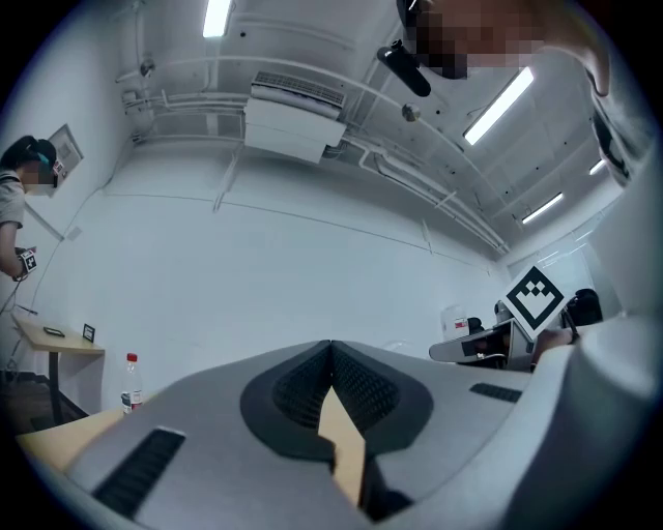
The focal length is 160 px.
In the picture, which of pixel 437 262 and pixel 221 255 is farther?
pixel 437 262

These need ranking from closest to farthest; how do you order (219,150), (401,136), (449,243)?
1. (219,150)
2. (401,136)
3. (449,243)

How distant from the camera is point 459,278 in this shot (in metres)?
2.165

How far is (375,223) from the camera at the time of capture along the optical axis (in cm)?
186.8

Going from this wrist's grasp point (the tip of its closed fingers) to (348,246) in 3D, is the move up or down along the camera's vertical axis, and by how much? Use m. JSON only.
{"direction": "up", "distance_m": 0.228}

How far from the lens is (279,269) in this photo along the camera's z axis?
1.203m

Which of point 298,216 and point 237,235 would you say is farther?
point 298,216

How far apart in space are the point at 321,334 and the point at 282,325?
0.986ft

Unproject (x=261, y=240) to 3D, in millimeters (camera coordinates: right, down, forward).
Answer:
(-576, -199, 1243)

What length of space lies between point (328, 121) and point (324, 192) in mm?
778

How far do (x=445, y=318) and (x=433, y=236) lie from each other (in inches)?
54.35

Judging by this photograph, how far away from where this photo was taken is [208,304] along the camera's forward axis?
0.910 metres

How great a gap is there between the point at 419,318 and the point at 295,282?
4.434ft

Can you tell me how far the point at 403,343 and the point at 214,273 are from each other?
1731 mm

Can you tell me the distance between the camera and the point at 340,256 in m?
1.466

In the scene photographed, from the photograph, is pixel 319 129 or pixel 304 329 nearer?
pixel 304 329

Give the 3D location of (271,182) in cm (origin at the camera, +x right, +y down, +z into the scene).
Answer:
(-64.8, -91.0, 156.6)

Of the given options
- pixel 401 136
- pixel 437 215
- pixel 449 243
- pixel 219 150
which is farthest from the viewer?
pixel 437 215

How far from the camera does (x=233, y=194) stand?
1.316m

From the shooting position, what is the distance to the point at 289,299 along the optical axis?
3.740 feet

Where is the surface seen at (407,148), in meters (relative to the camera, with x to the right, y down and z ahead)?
(1.284, -1.929, 2.094)

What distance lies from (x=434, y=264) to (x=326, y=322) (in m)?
1.799

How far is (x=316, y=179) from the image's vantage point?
6.016 feet

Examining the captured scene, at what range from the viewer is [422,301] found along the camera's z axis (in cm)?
162.8

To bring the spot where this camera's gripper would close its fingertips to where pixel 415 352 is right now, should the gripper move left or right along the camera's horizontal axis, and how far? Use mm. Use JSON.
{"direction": "right", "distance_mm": 852}

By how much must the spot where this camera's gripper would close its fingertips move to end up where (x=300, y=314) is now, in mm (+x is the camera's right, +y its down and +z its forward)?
(-227, 320, 1018)

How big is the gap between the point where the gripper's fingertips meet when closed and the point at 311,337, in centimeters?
109.7
